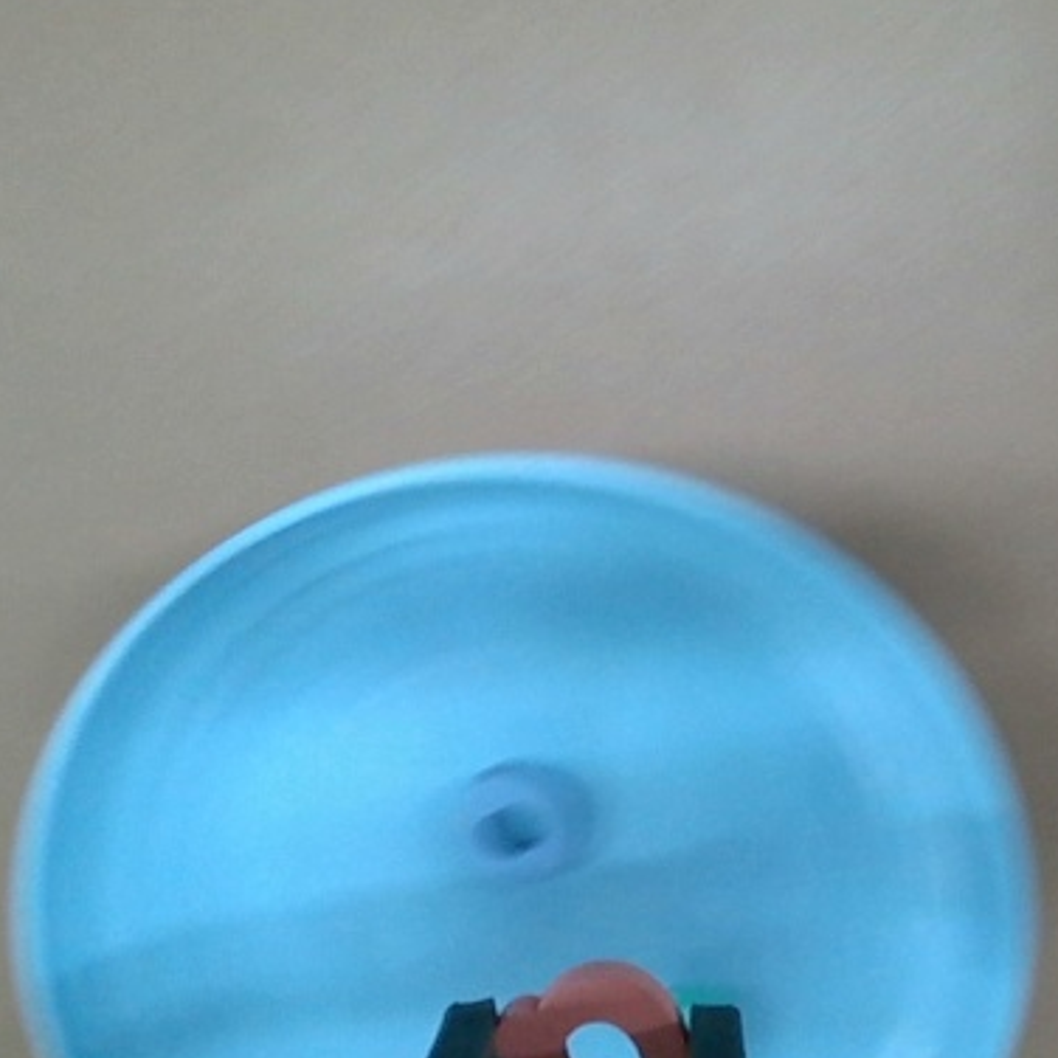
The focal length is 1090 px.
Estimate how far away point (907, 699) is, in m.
0.21
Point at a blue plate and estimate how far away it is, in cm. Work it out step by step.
Pixel: (476, 727)
Endpoints: (25, 828), (1021, 815)
Apparent size = sqrt((1021 - 25)^2 + (828 - 815)^2) = 996 px
Real size ≈ 19.0 cm
Depth = focal length * real size / apparent size = 1090 * 19.0 / 996 = 20.8 cm
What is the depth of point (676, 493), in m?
0.20
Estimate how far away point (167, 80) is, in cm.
20.2
